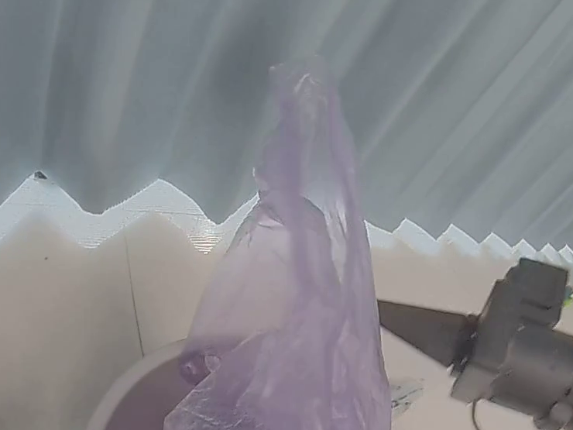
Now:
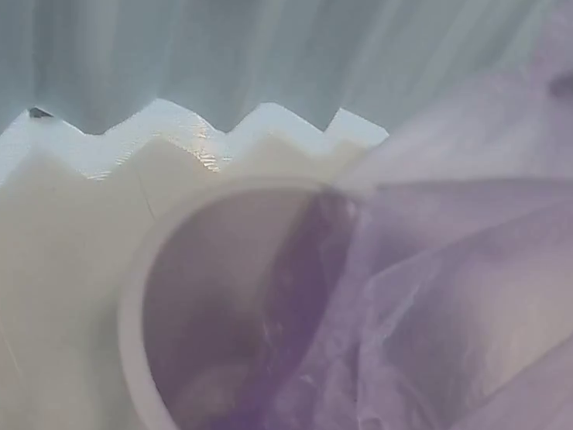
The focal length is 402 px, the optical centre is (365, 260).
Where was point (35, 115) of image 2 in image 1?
[40, 178]
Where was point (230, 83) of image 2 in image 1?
[225, 177]
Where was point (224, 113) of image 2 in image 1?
[216, 205]
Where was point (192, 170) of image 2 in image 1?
[180, 249]
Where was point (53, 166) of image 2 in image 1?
[51, 231]
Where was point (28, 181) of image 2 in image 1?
[25, 244]
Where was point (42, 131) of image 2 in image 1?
[45, 194]
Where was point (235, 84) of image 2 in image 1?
[230, 178]
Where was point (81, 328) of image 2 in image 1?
[55, 400]
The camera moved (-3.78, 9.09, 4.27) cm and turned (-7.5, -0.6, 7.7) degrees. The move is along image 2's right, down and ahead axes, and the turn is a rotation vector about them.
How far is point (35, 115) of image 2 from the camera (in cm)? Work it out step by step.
In image 1: (40, 178)
Lens distortion: too large to triangulate
Depth by eye ≈ 53.4 cm
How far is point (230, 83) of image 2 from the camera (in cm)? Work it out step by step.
In image 1: (225, 177)
Lens distortion: too large to triangulate
Depth by eye ≈ 59.0 cm
